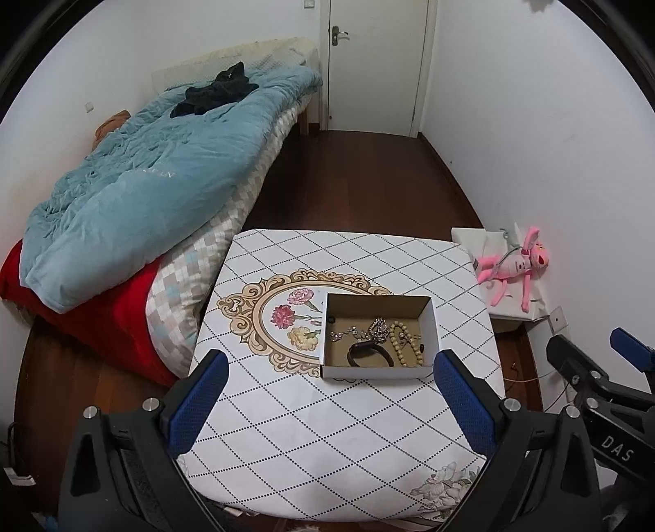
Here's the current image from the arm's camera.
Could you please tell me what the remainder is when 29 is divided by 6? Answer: It is 5
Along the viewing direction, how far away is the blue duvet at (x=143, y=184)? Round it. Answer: 0.42 m
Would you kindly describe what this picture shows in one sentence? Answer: A robot's two grippers face a table with a patterned cloth and an open box of jewellery, in a narrow bedroom with an unmade bed, a closed door and a pink soft toy by the wall.
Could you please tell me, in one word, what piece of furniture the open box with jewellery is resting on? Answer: Table
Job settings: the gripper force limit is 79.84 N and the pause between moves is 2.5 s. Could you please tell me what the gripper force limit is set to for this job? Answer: The gripper force limit is set to 79.84 N.
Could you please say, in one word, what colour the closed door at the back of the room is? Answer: White
